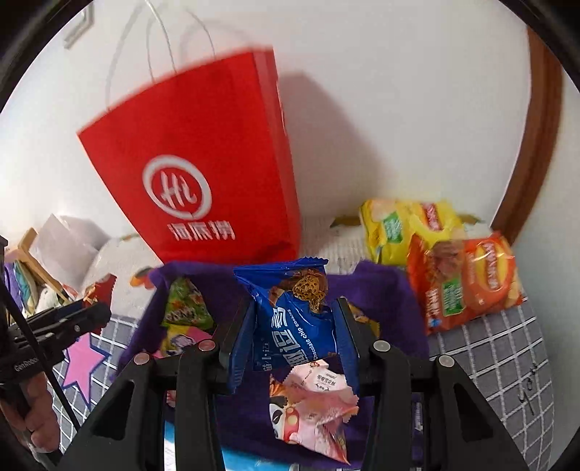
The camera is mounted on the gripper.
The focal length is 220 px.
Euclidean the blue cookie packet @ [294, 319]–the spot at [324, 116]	10.7 in
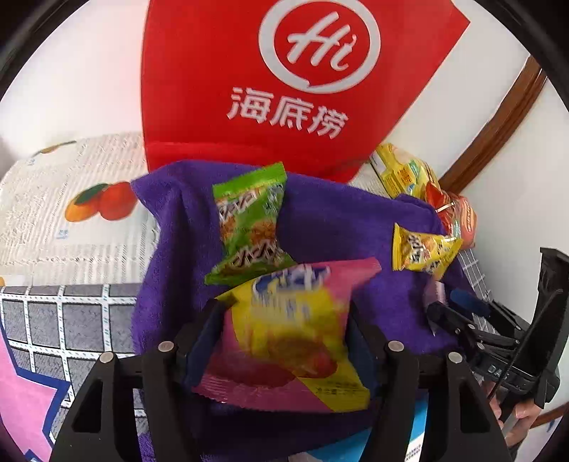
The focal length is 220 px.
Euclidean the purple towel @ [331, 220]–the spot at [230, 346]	6.4 in
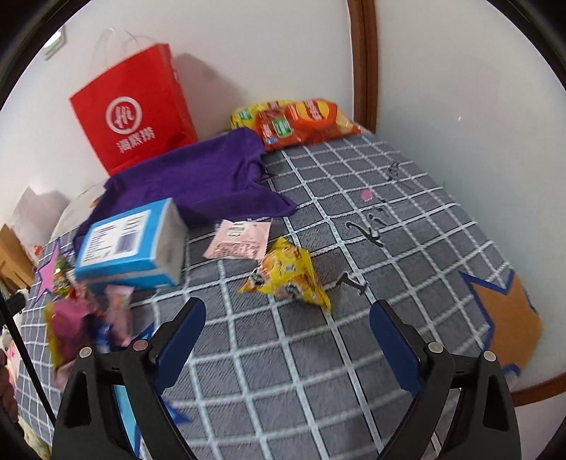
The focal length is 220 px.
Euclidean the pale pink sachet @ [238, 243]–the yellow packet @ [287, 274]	3.2 in
